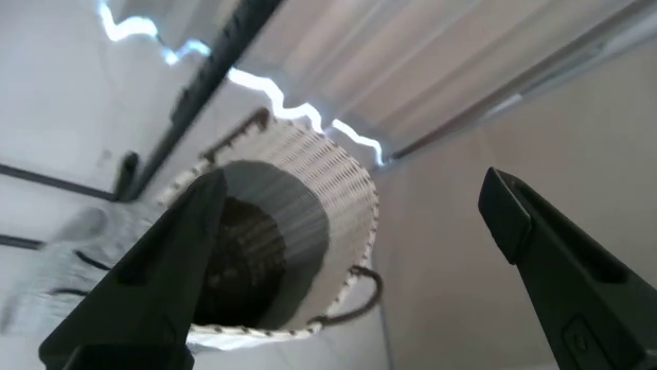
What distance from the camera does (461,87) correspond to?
1.354 meters

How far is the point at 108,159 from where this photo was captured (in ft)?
2.727

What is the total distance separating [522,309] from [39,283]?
3.377 ft

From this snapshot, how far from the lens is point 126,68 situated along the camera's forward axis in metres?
0.975

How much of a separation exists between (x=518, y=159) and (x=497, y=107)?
11.55 inches

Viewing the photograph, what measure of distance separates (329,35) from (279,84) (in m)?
0.287

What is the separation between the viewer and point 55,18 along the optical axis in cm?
89.8

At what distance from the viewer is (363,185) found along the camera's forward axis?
2.532 feet

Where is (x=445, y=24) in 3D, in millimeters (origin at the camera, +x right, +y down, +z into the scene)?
(384, -525, 1113)

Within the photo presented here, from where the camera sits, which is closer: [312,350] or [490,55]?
[312,350]

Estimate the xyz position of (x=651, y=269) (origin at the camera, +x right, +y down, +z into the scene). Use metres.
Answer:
(0.731, 0.192, 0.757)

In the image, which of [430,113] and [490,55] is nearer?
[490,55]

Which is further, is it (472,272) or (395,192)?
(395,192)

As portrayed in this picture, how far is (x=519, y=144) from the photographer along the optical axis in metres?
1.064

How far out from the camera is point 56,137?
77.5 centimetres

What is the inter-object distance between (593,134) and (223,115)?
3.639 feet

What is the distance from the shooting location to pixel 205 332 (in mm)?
406

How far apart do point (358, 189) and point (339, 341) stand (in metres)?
0.576

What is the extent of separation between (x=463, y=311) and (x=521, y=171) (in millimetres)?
461

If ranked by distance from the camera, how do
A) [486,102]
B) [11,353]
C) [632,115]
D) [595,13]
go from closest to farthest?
[11,353] < [632,115] < [595,13] < [486,102]

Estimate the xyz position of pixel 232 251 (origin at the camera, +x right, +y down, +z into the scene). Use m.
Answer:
(-0.258, 0.179, 0.916)

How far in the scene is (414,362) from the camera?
42.83 inches

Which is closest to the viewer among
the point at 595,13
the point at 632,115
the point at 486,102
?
the point at 632,115
